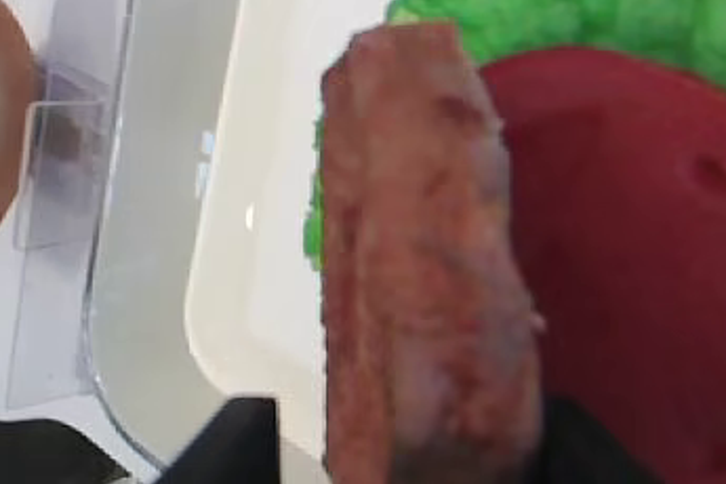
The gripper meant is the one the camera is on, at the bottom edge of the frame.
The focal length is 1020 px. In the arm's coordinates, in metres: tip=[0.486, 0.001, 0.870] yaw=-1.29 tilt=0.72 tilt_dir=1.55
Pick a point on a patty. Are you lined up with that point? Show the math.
Patty: at (426, 392)
Where the gripper would land, going straight down: (397, 463)
Error right in the picture ≈ 0.012 m
Error up in the picture ≈ 0.014 m
Picture right, in the arm's axes = (cos(yaw), sin(yaw)) = (cos(-1.29), sin(-1.29)) = (0.277, -0.961)
Picture up, in the arm's axes = (-sin(yaw), cos(yaw)) = (0.961, 0.277)
Move = error right · picture right + error up · picture up = 0.012 · (0.277, -0.961) + 0.014 · (0.961, 0.277) = (0.017, -0.008) m
Goal = tip + move = (0.486, 0.001) + (0.017, -0.008) = (0.503, -0.007) m
Distance to move = √(0.017² + (-0.008)²) = 0.019 m
Lined up (within 0.02 m)? 0.019 < 0.02, so yes
